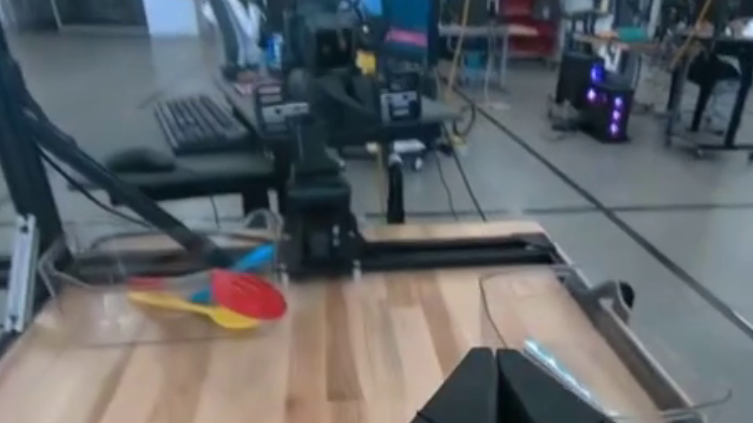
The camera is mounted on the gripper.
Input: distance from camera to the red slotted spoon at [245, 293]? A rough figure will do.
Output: 57 centimeters
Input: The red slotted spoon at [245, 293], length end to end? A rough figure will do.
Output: 8 centimeters
